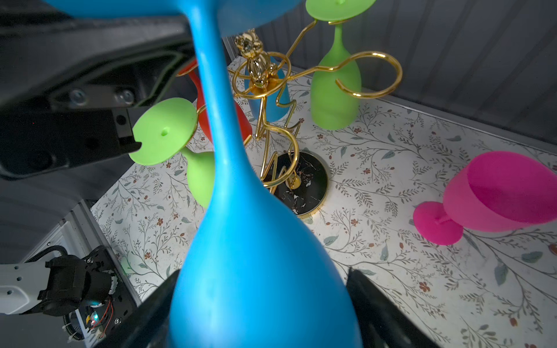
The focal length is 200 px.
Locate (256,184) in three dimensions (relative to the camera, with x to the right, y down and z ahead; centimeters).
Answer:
(-0.4, 0.4, 6.2)

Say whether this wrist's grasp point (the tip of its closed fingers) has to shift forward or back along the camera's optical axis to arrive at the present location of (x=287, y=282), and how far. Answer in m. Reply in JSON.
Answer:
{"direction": "back", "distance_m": 0.040}

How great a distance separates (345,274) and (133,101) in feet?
1.30

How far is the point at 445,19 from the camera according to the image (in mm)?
355

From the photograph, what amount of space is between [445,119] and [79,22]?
1.985ft

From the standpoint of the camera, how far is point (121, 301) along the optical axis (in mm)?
436

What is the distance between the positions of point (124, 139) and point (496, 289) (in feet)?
1.70

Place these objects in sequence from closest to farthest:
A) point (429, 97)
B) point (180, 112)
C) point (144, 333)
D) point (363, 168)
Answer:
point (144, 333) → point (180, 112) → point (363, 168) → point (429, 97)

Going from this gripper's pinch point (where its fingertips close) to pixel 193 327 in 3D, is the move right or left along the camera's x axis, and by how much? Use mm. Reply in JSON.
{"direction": "left", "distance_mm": 19}

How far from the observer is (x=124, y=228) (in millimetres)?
530

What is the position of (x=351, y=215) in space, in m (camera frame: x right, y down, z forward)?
(0.171, 0.089, 0.401)

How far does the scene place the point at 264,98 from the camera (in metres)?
0.21

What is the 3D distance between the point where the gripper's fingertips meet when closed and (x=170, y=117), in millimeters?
175

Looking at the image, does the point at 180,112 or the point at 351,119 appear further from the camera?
the point at 351,119

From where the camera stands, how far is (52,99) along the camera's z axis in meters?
0.07

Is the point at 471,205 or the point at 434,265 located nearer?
the point at 471,205

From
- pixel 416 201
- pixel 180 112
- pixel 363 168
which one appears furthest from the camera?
pixel 363 168

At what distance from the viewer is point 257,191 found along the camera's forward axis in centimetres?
6.1

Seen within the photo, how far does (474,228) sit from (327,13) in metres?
0.31

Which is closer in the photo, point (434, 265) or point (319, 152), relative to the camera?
point (434, 265)

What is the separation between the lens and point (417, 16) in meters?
0.38

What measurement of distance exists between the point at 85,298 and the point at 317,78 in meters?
0.58

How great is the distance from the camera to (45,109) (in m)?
0.07

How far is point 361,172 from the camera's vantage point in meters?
0.44

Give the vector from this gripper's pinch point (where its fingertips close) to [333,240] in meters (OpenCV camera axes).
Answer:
(0.132, 0.082, 0.295)

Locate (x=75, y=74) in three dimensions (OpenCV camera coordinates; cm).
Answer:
(-6.4, -3.0, 6.4)

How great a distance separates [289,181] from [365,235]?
0.18 metres
